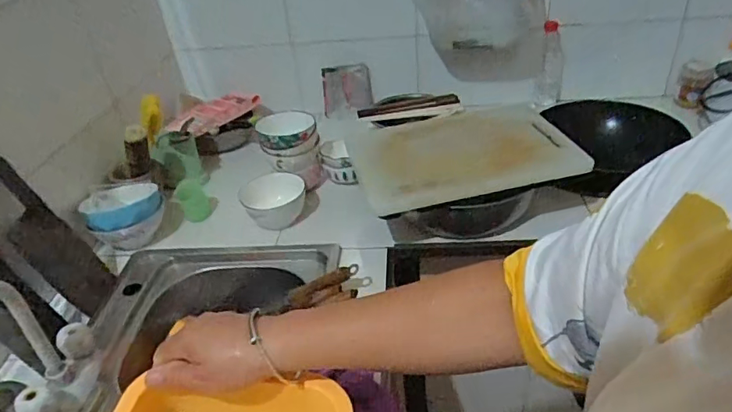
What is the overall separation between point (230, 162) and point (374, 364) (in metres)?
0.922

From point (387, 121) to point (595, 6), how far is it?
0.576m

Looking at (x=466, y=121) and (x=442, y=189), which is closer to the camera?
(x=442, y=189)

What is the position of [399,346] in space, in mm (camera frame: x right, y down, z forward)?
(28, 117, 434)

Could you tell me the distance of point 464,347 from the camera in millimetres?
427

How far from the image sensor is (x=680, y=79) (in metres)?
1.258

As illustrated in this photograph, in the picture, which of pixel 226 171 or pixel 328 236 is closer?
pixel 328 236

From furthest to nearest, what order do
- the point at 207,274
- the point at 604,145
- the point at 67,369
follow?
the point at 604,145, the point at 207,274, the point at 67,369

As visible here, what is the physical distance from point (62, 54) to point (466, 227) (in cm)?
89.7

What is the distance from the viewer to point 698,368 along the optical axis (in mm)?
226

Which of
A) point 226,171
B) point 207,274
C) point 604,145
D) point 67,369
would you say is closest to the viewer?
point 67,369

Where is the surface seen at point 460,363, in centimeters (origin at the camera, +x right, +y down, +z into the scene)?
(7.8, 13.0, 42.9)

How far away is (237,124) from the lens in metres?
1.327

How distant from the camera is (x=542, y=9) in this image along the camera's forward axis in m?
1.184

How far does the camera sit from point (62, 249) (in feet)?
2.837

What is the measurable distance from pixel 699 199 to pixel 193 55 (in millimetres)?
1457

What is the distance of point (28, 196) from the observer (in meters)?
0.835

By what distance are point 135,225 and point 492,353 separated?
31.38 inches

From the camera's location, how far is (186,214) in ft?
3.549

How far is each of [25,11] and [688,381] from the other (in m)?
1.233

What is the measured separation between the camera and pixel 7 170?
0.815 metres

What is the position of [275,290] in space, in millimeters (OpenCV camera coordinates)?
(-170, 158, 977)
